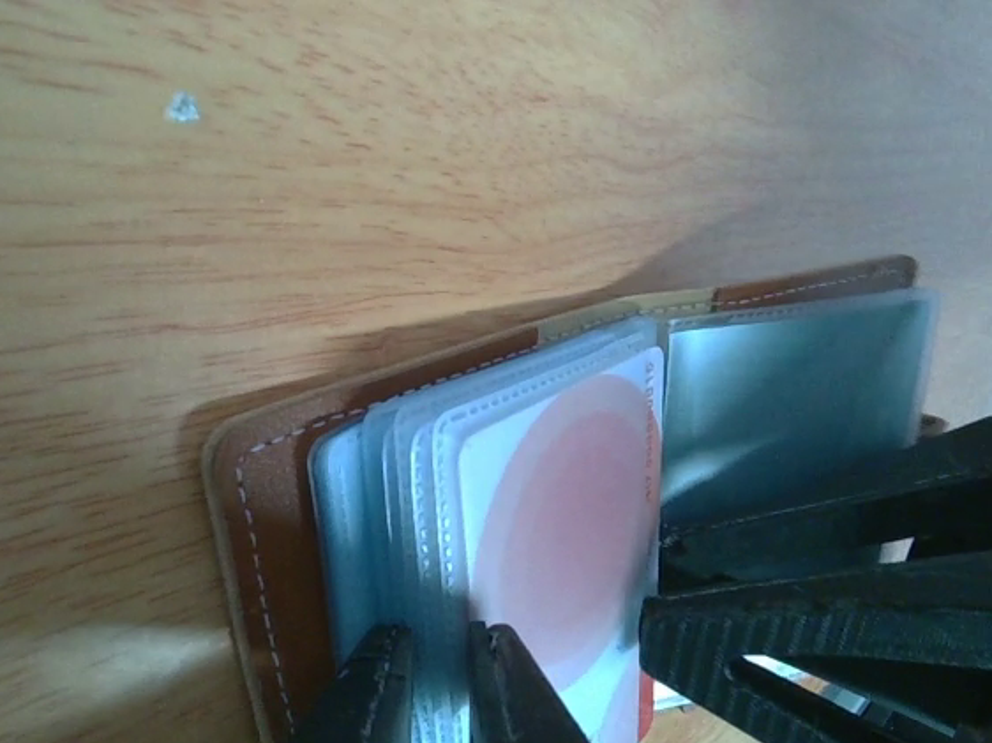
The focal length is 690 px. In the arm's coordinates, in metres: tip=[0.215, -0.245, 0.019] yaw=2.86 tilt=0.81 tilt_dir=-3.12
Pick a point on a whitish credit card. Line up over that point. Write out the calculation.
Whitish credit card: pixel (563, 530)
Spot straight below the gripper: (440, 663)
Gap right in the image: about 0.024 m
Gap up in the image: about 0.013 m
Image right, in the arm's axes = (cos(yaw), sin(yaw)) = (cos(2.86), sin(2.86)) = (-0.961, 0.278)
Image up, in the arm's axes = (-sin(yaw), cos(yaw)) = (-0.278, -0.961)
Move = gap right * image right + gap up * image up = 0.024 * (-0.961, 0.278) + 0.013 * (-0.278, -0.961) = (-0.027, -0.006) m
New position = tip + move = (0.215, -0.245) + (-0.027, -0.006) = (0.188, -0.251) m
Distance to move = sqrt((-0.027)^2 + (-0.006)^2) = 0.028 m
Lined up already (within 0.02 m)? 0.028 >= 0.02, so no
